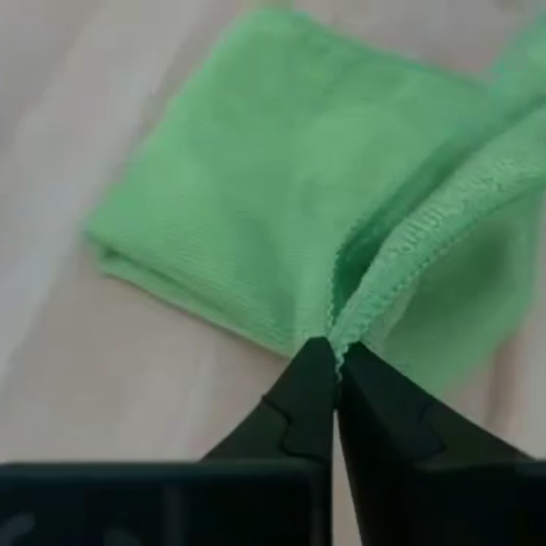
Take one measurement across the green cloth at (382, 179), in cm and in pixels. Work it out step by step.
True span ≈ 19.6 cm
Opposite edges: (218, 43), (529, 302)
Span in the image = √((529 - 218)² + (302 - 43)²) = 405 px
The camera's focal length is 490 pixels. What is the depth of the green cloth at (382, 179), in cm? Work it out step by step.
Depth = focal length · true span / span in the image = 490 · 19.6 / 405 = 23.7 cm
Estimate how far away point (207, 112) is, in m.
0.231
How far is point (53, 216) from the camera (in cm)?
21.3
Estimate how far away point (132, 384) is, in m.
0.191
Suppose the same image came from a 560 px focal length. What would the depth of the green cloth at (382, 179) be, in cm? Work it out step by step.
Depth = focal length · true span / span in the image = 560 · 19.6 / 405 = 27.1 cm
